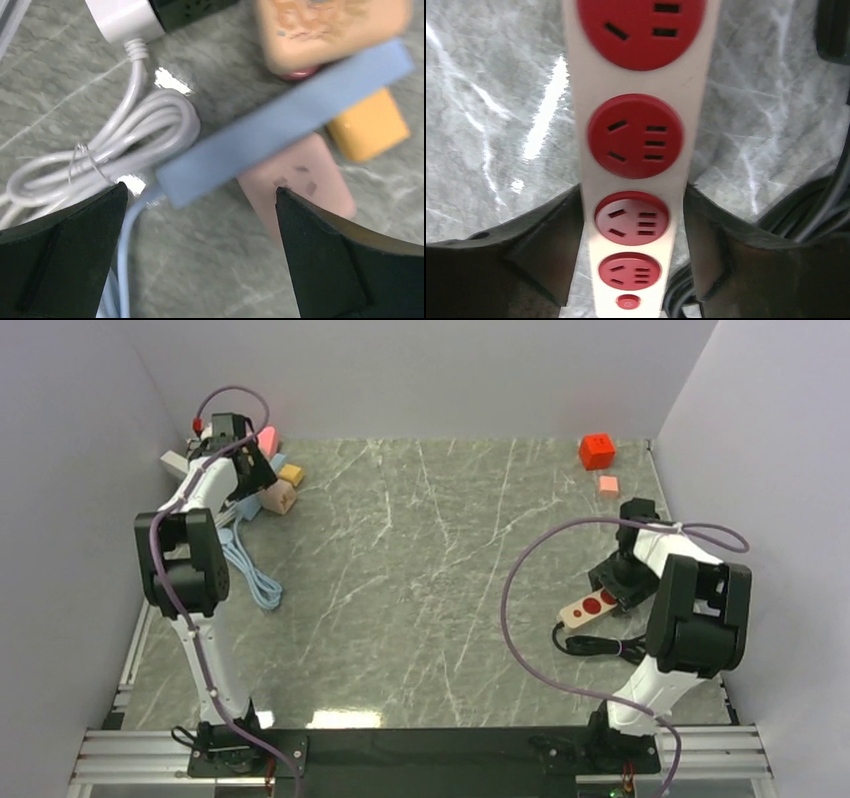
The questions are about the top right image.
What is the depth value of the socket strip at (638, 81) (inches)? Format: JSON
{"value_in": 3.4}
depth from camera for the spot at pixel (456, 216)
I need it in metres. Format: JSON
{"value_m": 0.166}
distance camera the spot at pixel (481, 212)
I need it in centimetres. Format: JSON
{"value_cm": 16.4}
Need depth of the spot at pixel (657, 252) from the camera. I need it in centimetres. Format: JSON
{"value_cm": 14.0}
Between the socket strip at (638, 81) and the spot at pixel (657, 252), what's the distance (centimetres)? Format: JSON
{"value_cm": 9.4}
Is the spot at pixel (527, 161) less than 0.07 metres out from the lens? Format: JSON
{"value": false}
